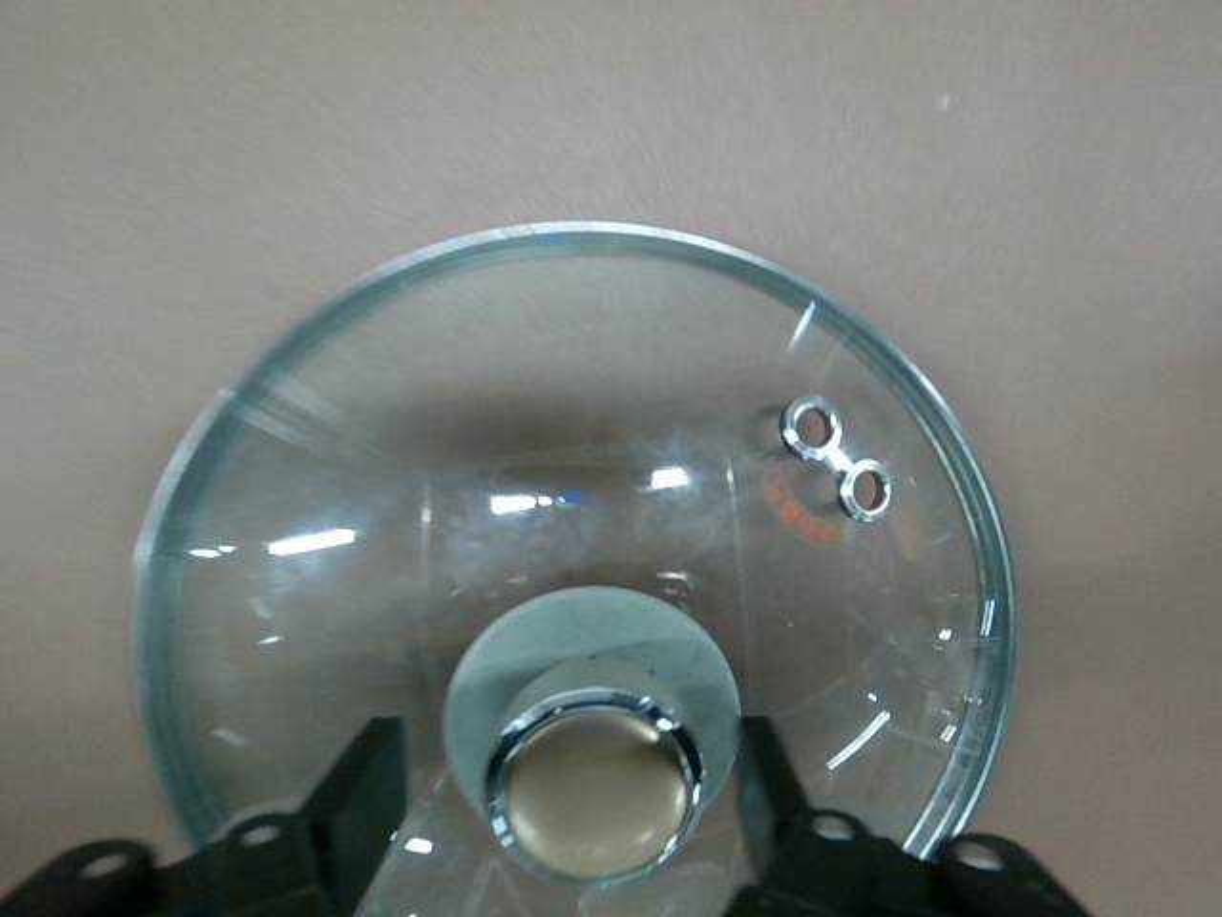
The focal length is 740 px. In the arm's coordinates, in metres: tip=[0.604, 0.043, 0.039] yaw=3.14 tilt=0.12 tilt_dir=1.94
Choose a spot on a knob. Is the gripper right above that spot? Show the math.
Knob: at (592, 780)
Spot straight below the gripper: (570, 746)
Offset right in the picture ≈ 0.005 m
Offset up in the picture ≈ 0.002 m
Picture right, in the arm's axes = (cos(yaw), sin(yaw)) = (cos(3.14), sin(3.14)) = (-1.000, 0.002)
Picture up, in the arm's axes = (-sin(yaw), cos(yaw)) = (-0.002, -1.000)
Move = offset right * picture right + offset up * picture up = 0.005 * (-1.000, 0.002) + 0.002 * (-0.002, -1.000) = (-0.005, -0.002) m
New position = tip + move = (0.604, 0.043) + (-0.005, -0.002) = (0.599, 0.041) m
Distance to move = sqrt((-0.005)^2 + (-0.002)^2) = 0.005 m
Lined up (within 0.02 m)? 0.005 < 0.02, so yes
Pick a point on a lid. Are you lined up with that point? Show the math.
Lid: at (573, 402)
Spot straight below the gripper: (570, 746)
Offset right in the picture ≈ 0.003 m
Offset up in the picture ≈ 0.072 m
Picture right, in the arm's axes = (cos(yaw), sin(yaw)) = (cos(3.14), sin(3.14)) = (-1.000, 0.002)
Picture up, in the arm's axes = (-sin(yaw), cos(yaw)) = (-0.002, -1.000)
Move = offset right * picture right + offset up * picture up = 0.003 * (-1.000, 0.002) + 0.072 * (-0.002, -1.000) = (-0.003, -0.072) m
New position = tip + move = (0.604, 0.043) + (-0.003, -0.072) = (0.601, -0.029) m
Distance to move = sqrt((-0.003)^2 + (-0.072)^2) = 0.072 m
Lined up (within 0.02 m)? 0.072 >= 0.02, so no
